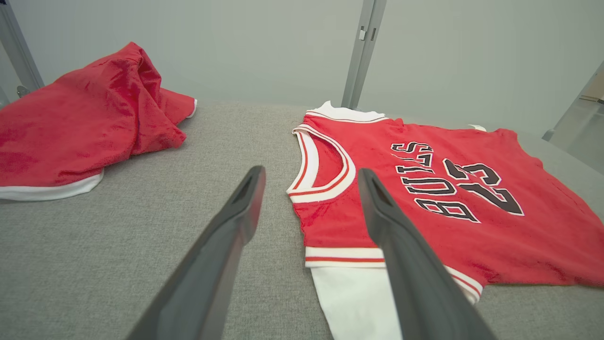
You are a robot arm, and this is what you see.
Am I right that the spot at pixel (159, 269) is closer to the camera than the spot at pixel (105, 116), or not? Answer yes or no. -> Yes
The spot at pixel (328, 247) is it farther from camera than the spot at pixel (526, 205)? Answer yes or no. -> No
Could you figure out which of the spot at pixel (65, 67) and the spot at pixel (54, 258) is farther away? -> spot at pixel (65, 67)
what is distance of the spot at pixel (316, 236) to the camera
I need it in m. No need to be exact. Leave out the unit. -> 0.20
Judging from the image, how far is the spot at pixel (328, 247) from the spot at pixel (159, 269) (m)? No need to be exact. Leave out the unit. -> 0.14
